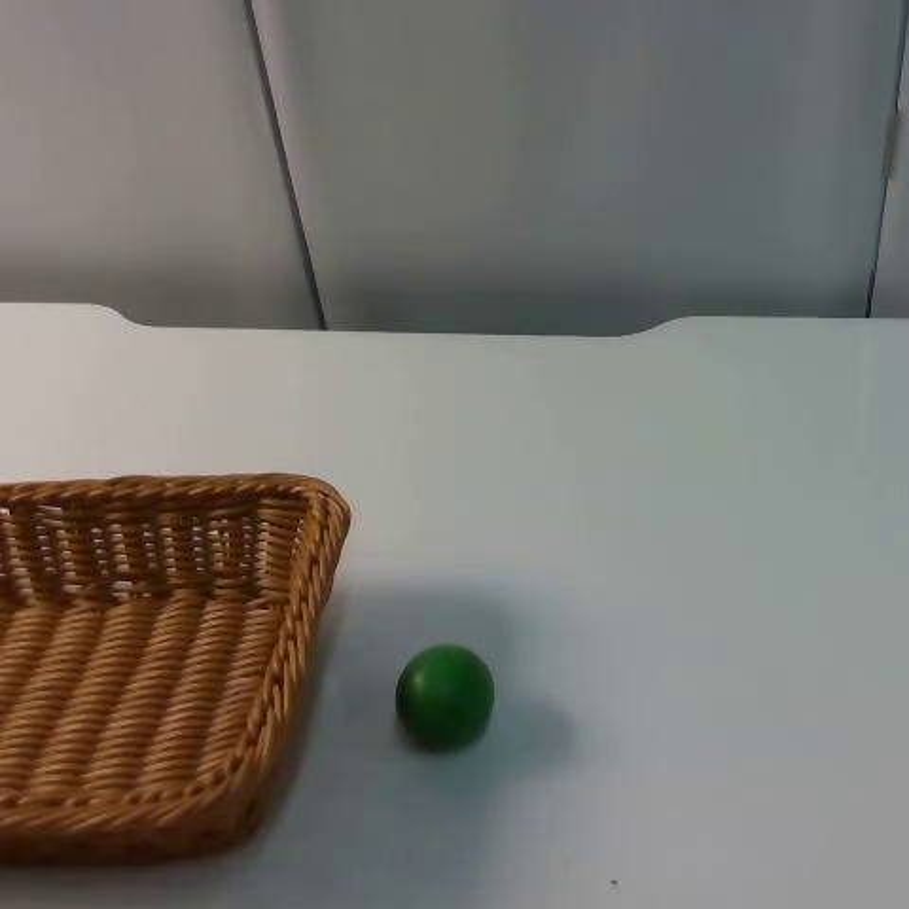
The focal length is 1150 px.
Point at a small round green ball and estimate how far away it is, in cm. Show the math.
Position in the image: (447, 695)
Endpoints: (445, 644), (445, 754)
Span in pixels = 754 - 644 = 110 px
Real span ~ 4.8 cm
Depth = focal length * real span / span in pixels = 1150 * 4.8 / 110 = 50.2 cm
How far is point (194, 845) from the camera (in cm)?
46.3
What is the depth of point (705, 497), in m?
0.648
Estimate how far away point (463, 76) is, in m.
0.749
